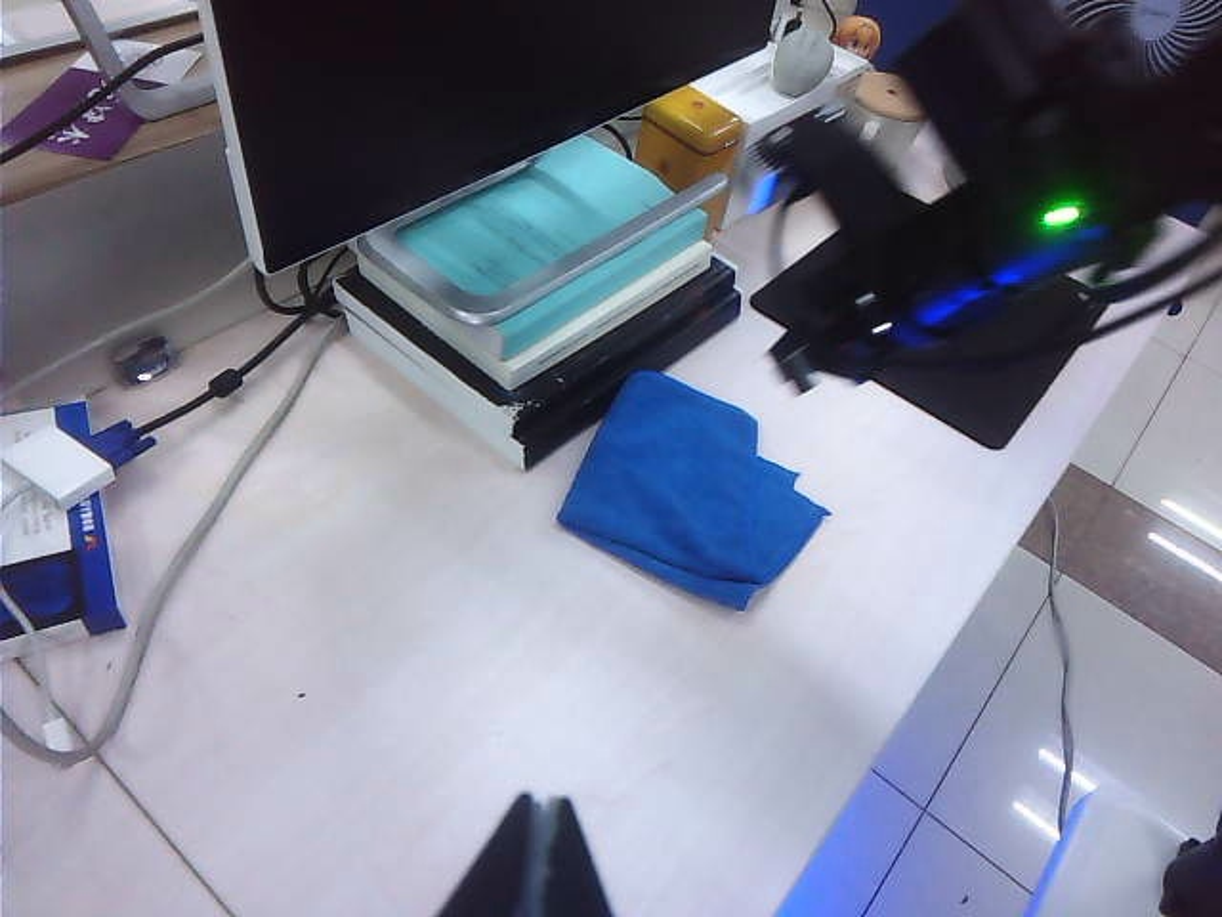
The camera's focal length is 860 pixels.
(1) Placing cropped thumbnails of the monitor and the blue rag side by side in their original left-to-right order, which would be at the left end, the monitor or the blue rag?
A) the blue rag B) the monitor
Solution: B)
(2) To swap the blue rag and the monitor, which way should someone at the camera slide the blue rag, right or left?
A) left B) right
Solution: A)
